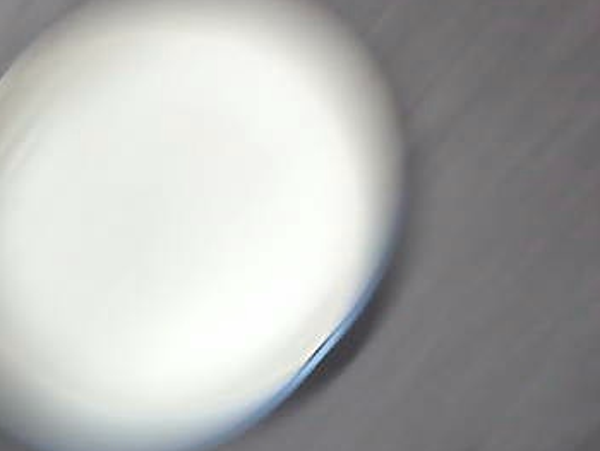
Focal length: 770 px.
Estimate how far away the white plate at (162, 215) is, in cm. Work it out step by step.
Actual span ≈ 27.8 cm
Edge pixels: (1, 422), (323, 12)
Apparent span = √((323 - 1)² + (422 - 12)²) = 521 px
Depth = focal length · actual span / apparent span = 770 · 27.8 / 521 = 41.1 cm
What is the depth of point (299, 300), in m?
0.352
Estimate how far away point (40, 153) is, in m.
0.405
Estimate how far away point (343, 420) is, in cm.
33.9
